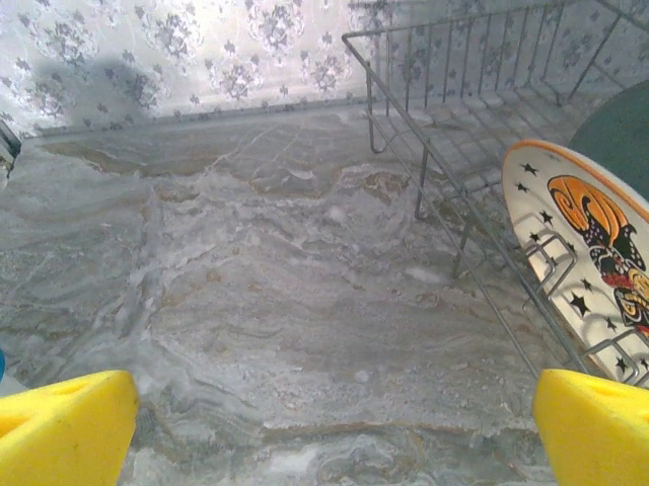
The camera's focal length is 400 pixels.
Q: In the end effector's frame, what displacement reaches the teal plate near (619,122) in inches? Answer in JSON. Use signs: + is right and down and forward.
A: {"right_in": 7.5, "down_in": -1.2, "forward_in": 8.2}
